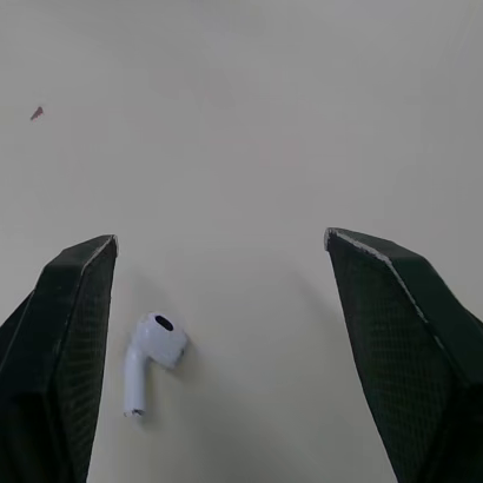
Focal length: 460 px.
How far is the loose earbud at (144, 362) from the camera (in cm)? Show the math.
Actual size ≈ 2.4 cm
Edges: (124, 393), (171, 322)
Size in the image = √((171 − 124)² + (393 − 322)²) = 85 px
Depth = focal length × actual size ÷ size in the image = 460 × 2.4 ÷ 85 = 13.0 cm
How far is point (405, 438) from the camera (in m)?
0.07
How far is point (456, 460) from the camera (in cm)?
6.2
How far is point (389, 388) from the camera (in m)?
0.07
